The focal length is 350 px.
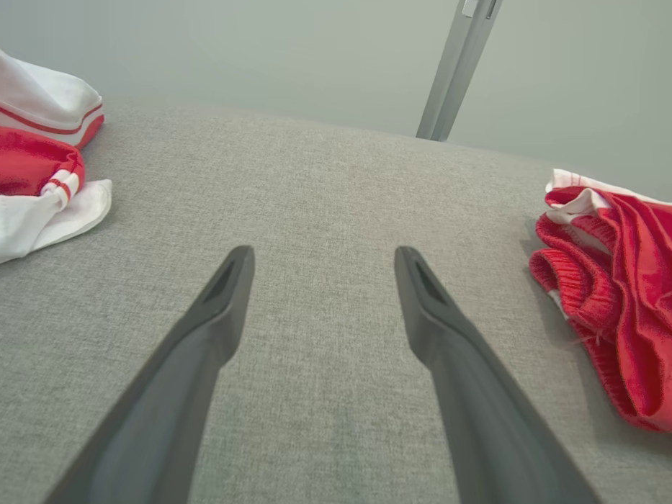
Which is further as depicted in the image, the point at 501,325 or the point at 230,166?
the point at 230,166

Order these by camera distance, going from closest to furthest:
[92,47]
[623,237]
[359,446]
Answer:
[359,446]
[623,237]
[92,47]

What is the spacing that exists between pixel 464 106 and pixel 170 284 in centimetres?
62.3

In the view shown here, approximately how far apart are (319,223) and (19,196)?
0.167 meters

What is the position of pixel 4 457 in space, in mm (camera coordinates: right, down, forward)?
(-118, 74, 116)

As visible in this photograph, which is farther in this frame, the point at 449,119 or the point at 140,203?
the point at 449,119

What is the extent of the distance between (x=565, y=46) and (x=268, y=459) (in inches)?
27.88

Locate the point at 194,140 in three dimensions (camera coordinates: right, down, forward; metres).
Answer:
(-0.118, -0.093, 0.285)

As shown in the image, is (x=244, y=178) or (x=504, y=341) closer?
(x=504, y=341)

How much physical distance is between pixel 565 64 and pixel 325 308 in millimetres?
644

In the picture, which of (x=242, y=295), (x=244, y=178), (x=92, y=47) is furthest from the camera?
(x=92, y=47)

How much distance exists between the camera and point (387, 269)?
0.699 ft

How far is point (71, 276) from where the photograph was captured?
0.170m

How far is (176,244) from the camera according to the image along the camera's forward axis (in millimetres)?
198

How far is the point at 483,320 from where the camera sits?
0.198 m

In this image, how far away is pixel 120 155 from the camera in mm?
254

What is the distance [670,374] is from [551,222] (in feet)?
0.364

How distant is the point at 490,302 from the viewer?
20.9cm

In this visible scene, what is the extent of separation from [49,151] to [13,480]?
0.548 ft

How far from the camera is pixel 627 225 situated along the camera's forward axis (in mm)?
193

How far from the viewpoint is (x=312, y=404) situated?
0.492 feet

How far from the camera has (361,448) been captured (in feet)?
0.467

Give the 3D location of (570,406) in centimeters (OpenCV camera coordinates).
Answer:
(10.9, 7.2, 16.9)
